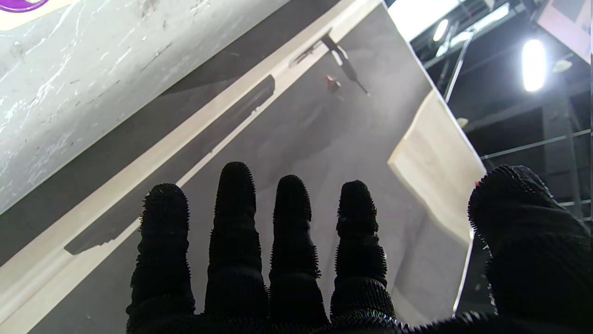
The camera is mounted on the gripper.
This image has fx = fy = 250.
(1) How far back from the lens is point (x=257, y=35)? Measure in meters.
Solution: 0.729 m
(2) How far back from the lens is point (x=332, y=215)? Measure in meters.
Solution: 0.738 m
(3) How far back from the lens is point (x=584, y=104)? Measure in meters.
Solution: 2.844 m
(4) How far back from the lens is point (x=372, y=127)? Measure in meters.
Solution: 0.885 m
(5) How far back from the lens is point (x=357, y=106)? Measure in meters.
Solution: 0.870 m
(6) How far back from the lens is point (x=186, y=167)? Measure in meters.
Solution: 0.561 m
